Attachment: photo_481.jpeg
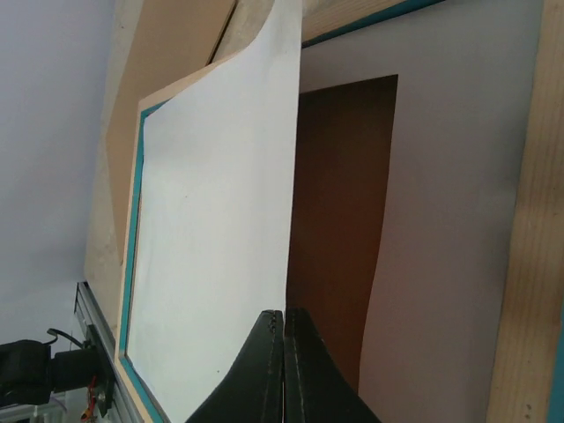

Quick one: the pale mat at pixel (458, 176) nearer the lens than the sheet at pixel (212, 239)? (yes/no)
Yes.
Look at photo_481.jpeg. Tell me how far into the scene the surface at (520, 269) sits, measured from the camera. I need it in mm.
About 115 millimeters.
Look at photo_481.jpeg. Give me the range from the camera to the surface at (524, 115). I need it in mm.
The surface at (524, 115) sits about 121 millimeters away.
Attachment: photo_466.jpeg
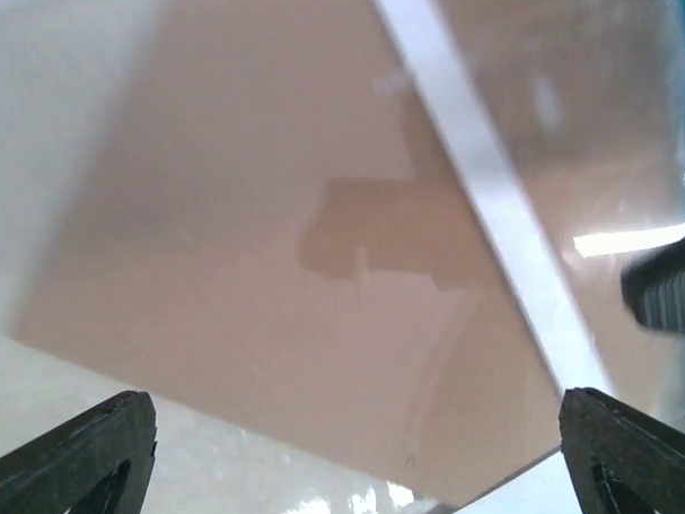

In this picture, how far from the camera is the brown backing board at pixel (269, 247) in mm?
203 millimeters from the camera.
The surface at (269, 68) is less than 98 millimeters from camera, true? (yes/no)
No.
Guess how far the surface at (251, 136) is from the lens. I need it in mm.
About 202 millimeters.
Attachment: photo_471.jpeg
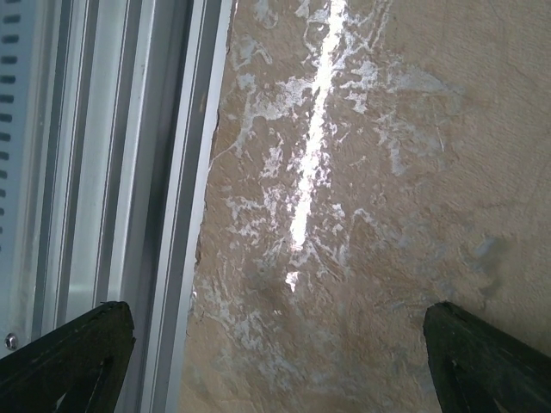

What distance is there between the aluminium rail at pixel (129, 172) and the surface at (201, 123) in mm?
Close to 42 millimeters.
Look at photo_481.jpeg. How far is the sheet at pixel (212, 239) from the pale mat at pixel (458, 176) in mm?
~186 millimeters
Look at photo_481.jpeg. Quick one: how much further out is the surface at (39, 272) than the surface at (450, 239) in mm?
650 millimeters more distance.
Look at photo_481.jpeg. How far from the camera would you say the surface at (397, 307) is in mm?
That's 153 millimeters.
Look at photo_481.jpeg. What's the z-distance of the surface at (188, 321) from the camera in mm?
The surface at (188, 321) sits about 303 millimeters away.
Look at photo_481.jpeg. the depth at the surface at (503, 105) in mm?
I'd say 126 millimeters.
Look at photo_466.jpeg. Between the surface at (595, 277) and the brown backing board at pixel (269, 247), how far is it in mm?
roughly 165 millimeters
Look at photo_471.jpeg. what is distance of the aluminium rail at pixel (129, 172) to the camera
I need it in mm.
Approximately 150 millimeters.
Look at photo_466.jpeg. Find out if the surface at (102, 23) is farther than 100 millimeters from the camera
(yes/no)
Yes.
